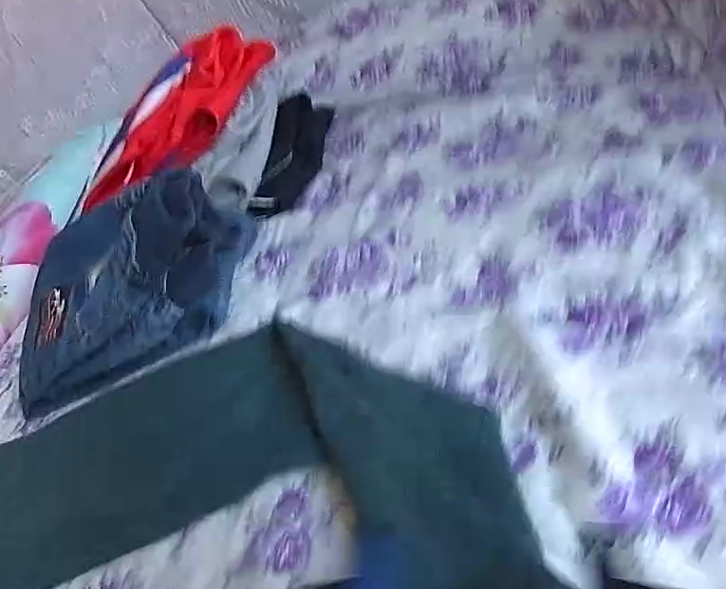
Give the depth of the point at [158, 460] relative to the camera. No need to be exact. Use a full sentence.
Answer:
The distance between the lens and the point at [158, 460] is 0.32 meters.
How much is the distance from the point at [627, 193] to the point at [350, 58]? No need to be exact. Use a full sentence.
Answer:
The distance from the point at [627, 193] to the point at [350, 58] is 0.40 meters.
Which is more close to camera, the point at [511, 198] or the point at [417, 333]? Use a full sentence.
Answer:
The nearer to the camera, of the point at [511, 198] and the point at [417, 333], is the point at [417, 333].
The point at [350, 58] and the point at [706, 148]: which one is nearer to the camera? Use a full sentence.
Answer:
Measured from the camera, the closer of the point at [350, 58] and the point at [706, 148] is the point at [706, 148].
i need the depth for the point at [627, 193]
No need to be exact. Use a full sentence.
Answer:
Along the camera's viewing axis, the point at [627, 193] is 0.32 meters out.
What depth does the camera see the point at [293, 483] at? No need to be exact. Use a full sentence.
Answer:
The distance from the camera to the point at [293, 483] is 0.26 meters.
